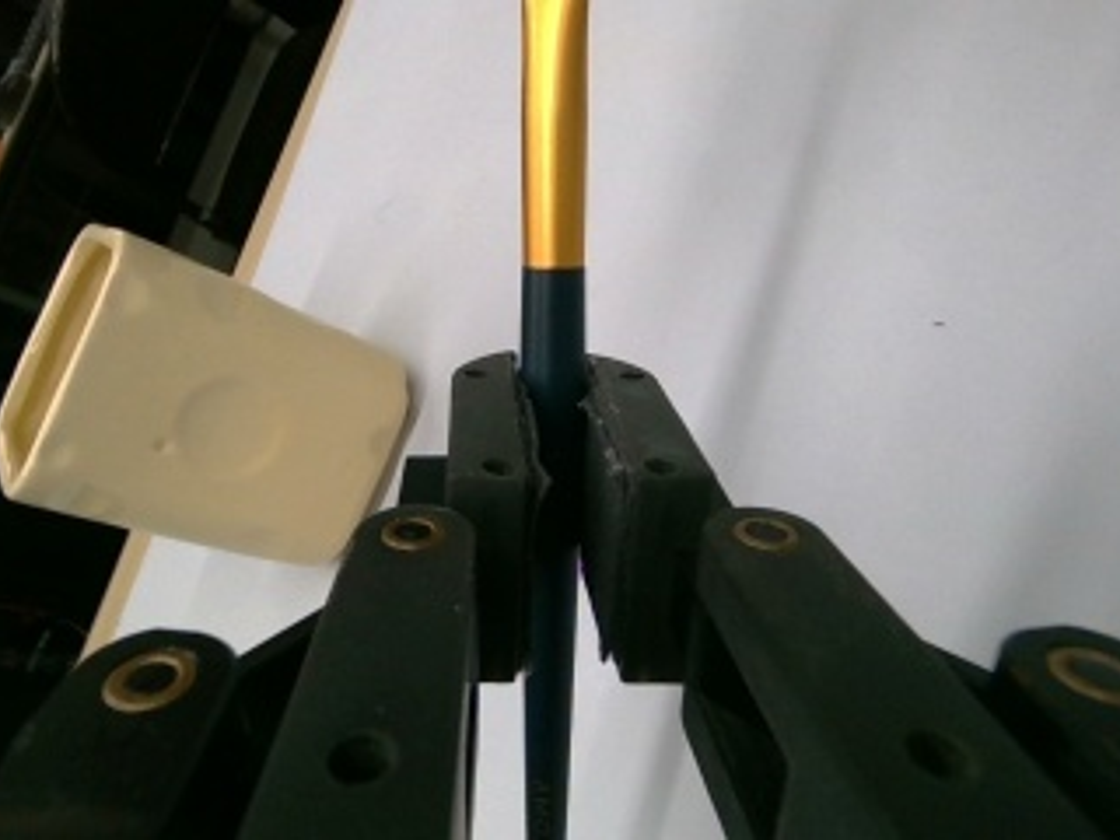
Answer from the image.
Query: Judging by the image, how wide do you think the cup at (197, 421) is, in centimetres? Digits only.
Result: 8.0
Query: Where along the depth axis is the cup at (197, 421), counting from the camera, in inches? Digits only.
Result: 8.7
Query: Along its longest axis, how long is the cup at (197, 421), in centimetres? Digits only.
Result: 13.2
